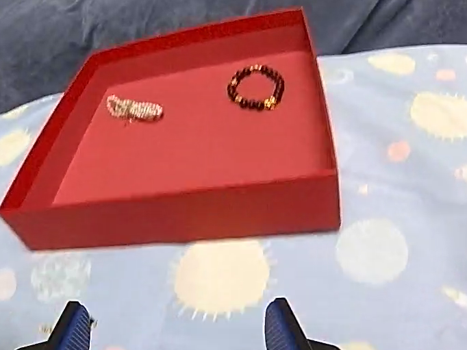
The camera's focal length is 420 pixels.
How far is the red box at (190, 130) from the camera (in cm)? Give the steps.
Physical size ≈ 25.2 cm
Edge pixels: (34, 144), (328, 118)
Size in pixels = √((328 − 34)² + (144 − 118)²) = 295 px
Depth = focal length × physical size / size in pixels = 420 × 25.2 / 295 = 35.9 cm
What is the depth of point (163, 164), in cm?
35.3
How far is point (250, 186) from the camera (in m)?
0.23
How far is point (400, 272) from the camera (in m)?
0.22
